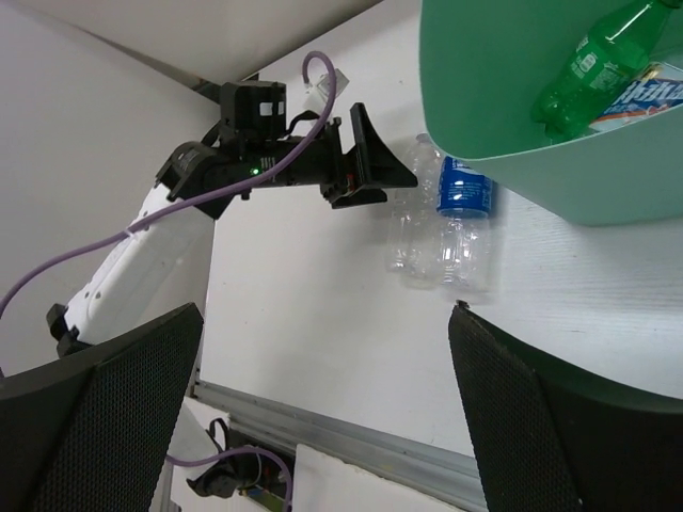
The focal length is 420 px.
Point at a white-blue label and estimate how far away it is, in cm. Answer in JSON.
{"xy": [463, 189], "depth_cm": 49.3}
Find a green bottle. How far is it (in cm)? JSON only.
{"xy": [615, 50], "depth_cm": 36.8}
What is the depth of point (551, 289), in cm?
46.5
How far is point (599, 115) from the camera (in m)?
0.410
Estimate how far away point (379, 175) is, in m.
0.504
